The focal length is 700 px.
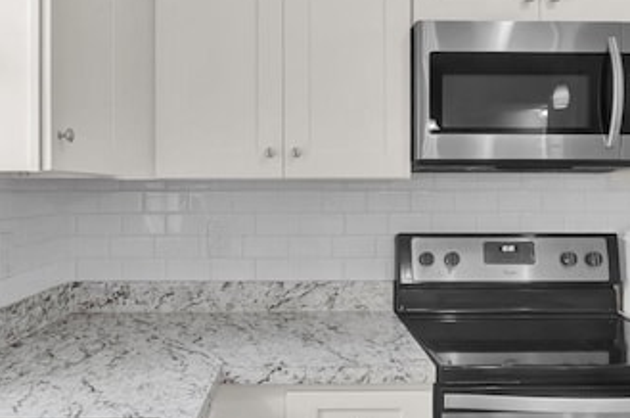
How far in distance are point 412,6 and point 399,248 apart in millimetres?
798

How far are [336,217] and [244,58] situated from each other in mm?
658

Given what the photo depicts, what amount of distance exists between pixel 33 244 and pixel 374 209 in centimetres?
111

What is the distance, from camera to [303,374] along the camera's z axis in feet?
5.77

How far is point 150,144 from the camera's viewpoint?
2.08 metres

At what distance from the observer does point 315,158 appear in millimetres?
2089

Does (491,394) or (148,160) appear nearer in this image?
(491,394)

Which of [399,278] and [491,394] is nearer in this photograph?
[491,394]

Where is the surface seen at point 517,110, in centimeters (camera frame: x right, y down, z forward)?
(59, -29, 206)

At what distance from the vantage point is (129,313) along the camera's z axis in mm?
2399

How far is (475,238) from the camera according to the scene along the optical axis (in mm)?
2409

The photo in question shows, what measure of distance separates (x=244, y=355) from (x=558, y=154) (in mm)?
1061

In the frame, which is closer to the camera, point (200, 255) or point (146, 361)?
point (146, 361)

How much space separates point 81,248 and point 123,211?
0.19 metres

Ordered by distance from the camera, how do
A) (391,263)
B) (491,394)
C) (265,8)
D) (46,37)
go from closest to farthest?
(46,37), (491,394), (265,8), (391,263)

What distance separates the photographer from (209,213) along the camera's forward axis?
7.97 feet

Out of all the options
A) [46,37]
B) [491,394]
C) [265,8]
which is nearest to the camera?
[46,37]

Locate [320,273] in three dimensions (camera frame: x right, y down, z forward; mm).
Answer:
(19, 219, 2434)

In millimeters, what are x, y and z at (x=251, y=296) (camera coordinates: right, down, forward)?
(-217, 296, 2416)

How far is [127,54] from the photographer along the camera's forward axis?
1.97m

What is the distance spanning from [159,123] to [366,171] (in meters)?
0.63

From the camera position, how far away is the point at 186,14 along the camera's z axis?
81.4 inches

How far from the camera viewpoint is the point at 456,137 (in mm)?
2032
